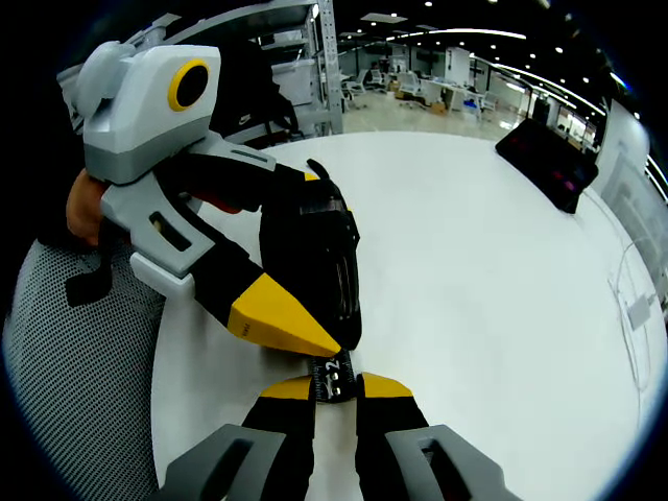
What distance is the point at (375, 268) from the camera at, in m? approximately 0.179 m
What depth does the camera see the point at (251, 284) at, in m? approximately 0.085 m
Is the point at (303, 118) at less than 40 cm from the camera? no
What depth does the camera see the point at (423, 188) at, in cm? approximately 24.7 cm
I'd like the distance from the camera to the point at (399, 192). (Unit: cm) approximately 24.3 cm
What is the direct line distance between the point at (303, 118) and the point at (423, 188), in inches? approximately 31.2 in
